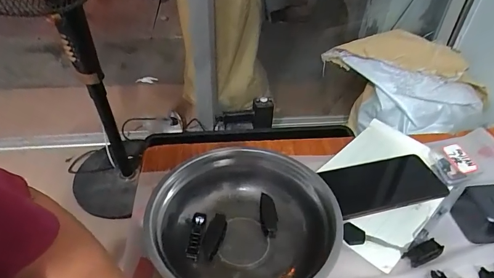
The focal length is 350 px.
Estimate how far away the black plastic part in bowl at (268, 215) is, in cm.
43.3
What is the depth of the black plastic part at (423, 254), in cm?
39.8
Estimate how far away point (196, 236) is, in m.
0.403
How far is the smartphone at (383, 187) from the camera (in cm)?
47.1
